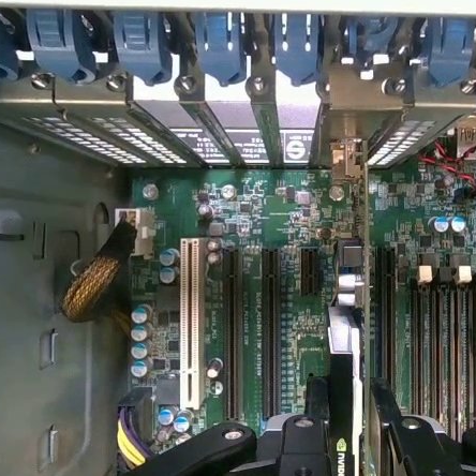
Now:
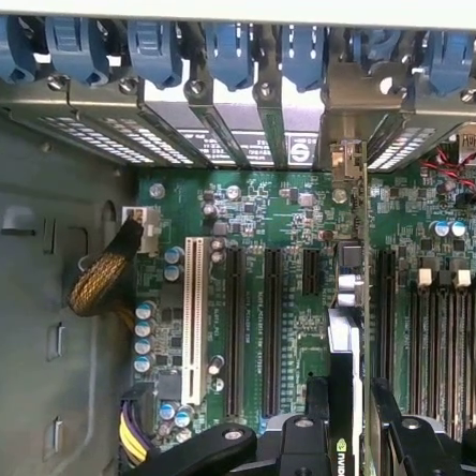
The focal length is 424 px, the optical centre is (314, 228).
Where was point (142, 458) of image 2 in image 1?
[140, 463]
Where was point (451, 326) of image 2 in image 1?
[453, 323]
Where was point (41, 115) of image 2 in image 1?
[26, 115]
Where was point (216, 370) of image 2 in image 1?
[214, 373]
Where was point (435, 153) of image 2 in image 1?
[433, 148]
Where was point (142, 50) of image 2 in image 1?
[129, 45]
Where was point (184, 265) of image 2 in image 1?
[180, 267]
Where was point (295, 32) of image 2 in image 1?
[288, 24]
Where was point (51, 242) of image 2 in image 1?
[42, 247]
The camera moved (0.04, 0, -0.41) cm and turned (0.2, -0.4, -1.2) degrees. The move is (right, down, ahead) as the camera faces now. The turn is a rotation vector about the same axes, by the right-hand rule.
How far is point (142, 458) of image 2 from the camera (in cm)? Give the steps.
Match in image 1: (140, 463)
Lens distortion: small
Without the rotation = (140, 463) rotated by (-0.2, 0.4, 1.2) degrees = (138, 461)
Shift in x = 138 - 142 = -4 px, too small to triangulate
Depth ≈ 18.6 cm
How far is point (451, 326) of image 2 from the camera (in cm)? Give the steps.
Match in image 1: (453, 323)
Lens distortion: small
Without the rotation = (453, 323) rotated by (-0.2, 0.4, 1.2) degrees = (454, 328)
Shift in x = 454 - 451 = 3 px, too small to triangulate
Depth ≈ 23.4 cm
